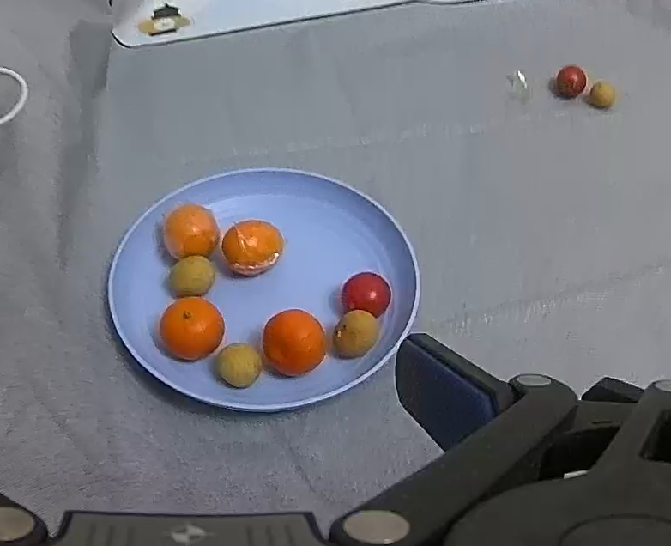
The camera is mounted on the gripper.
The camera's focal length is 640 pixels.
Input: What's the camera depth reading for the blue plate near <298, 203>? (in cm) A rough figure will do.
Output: 46
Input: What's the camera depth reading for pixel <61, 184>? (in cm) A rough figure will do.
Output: 40
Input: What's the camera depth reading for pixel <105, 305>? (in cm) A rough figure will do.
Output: 39
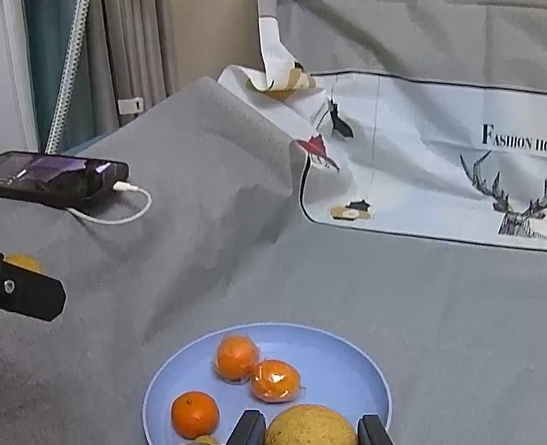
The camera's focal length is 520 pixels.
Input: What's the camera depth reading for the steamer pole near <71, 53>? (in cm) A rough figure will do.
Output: 82
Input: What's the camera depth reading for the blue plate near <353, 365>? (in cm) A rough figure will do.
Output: 44
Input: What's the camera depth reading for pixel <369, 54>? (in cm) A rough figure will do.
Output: 75
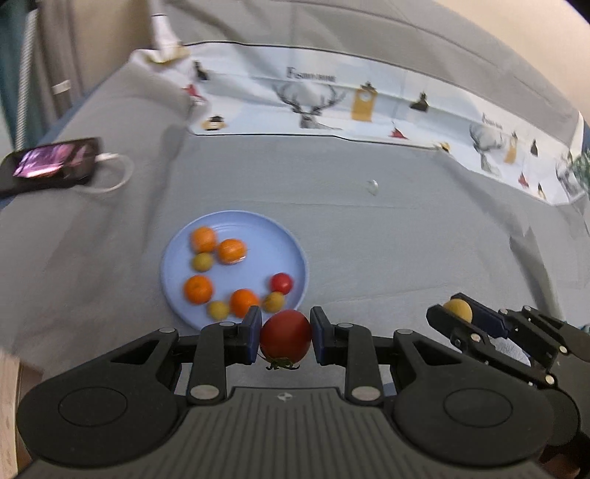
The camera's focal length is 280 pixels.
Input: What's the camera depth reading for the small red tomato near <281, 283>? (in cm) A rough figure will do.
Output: 36
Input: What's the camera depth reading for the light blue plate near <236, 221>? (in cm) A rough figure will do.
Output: 42
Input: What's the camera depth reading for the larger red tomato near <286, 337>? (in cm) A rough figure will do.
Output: 13
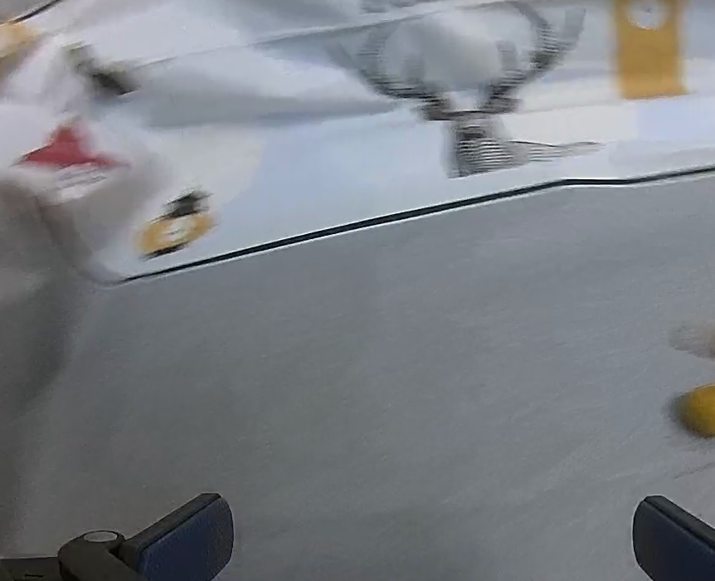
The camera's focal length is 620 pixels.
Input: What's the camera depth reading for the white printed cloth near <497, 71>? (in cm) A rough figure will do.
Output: 46
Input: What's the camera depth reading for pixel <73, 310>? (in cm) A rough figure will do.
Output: 38
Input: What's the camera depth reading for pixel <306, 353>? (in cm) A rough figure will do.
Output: 35
